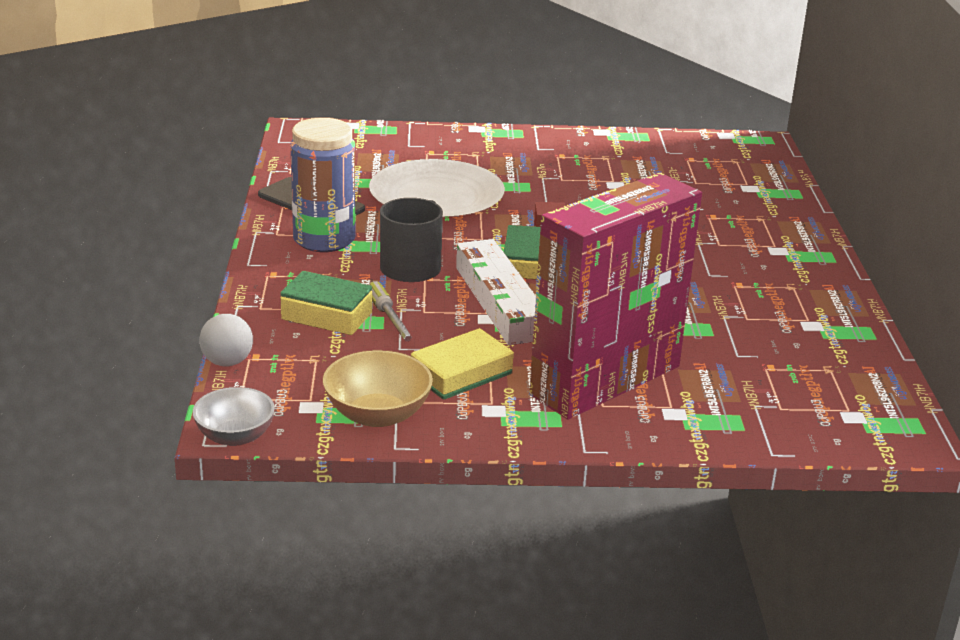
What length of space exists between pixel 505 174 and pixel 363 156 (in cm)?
20.9

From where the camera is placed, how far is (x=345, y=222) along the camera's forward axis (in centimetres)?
175.2

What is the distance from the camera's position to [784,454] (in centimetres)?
142.6

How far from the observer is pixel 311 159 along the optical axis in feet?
5.57

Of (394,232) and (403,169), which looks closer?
(394,232)

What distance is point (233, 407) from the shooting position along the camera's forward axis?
1.44 metres

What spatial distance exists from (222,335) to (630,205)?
1.479ft

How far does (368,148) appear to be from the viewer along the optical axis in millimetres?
2052

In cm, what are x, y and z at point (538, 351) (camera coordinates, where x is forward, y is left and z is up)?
(146.5, -6.1, -3.3)

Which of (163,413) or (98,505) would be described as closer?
(98,505)

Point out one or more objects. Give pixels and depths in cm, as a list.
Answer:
- box [612, 292]: 142.3 cm
- sponge [326, 302]: 158.3 cm

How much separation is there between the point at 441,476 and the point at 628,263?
28.5cm

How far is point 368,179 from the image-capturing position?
195.9 cm

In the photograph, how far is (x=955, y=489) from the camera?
1.43 meters

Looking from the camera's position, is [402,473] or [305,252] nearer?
[402,473]

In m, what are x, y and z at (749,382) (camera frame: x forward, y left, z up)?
(1.541, -0.295, -0.068)

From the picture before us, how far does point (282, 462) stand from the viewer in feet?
4.55

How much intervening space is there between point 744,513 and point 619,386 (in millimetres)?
994
